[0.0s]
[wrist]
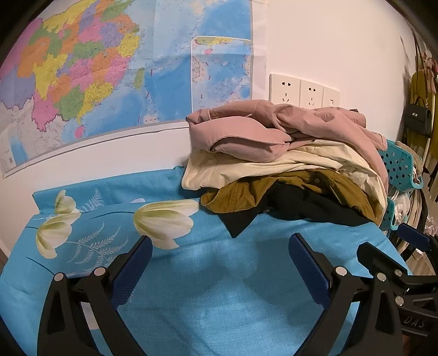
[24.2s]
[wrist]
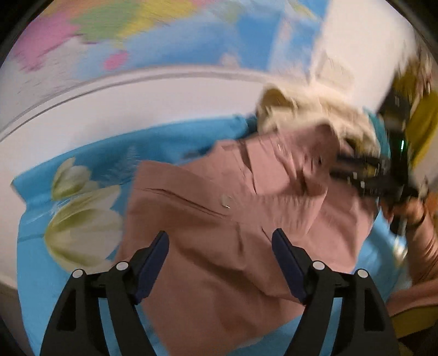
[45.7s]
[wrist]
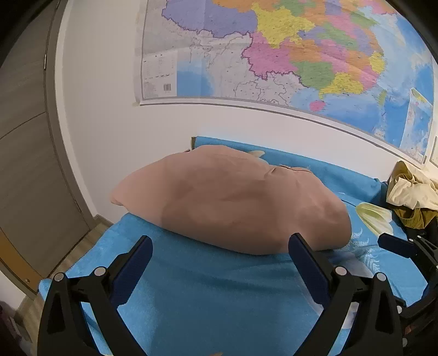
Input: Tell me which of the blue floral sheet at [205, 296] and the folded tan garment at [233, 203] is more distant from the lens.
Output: the folded tan garment
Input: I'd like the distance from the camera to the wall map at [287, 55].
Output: ~258 millimeters
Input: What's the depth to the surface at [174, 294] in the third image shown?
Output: ~162 millimeters
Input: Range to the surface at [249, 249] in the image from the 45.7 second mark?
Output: ~203 millimeters
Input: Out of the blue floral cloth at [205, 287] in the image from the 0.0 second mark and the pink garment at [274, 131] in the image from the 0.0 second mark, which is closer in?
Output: the blue floral cloth
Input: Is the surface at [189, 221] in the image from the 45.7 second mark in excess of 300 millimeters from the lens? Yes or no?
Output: no
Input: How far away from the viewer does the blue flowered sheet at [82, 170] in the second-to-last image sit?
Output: ~230 millimeters
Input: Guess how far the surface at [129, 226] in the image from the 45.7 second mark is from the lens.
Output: ~241 millimeters
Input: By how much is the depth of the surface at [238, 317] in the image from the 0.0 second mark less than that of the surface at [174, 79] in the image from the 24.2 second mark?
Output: 59 millimeters
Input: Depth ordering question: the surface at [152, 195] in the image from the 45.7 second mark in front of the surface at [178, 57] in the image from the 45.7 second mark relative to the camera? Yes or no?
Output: yes
